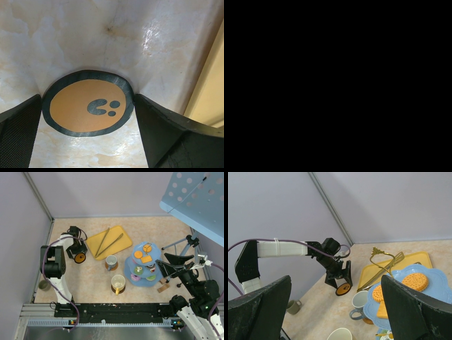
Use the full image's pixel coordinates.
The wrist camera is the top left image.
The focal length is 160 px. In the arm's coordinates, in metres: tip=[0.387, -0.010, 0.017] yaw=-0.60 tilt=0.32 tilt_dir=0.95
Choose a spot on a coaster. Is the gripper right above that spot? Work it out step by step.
Coaster: pixel (77, 109)
Going straight down, the gripper lands at: (88, 98)
Offset right in the picture ≈ -0.010 m
Offset up in the picture ≈ -0.013 m
Picture right, in the arm's axes = (cos(yaw), sin(yaw)) = (cos(-0.60), sin(-0.60)) = (0.825, -0.565)
Picture up, in the arm's axes = (-sin(yaw), cos(yaw)) = (0.565, 0.825)
Move = offset right × picture right + offset up × picture up = -0.010 × (0.825, -0.565) + (-0.013) × (0.565, 0.825) = (-0.016, -0.005) m
New position = tip + move = (0.387, -0.010) + (-0.016, -0.005) = (0.371, -0.015) m
Distance to move = √((-0.016)² + (-0.005)²) = 0.017 m
Lined up (within 0.02 m)? 0.017 < 0.02, so yes
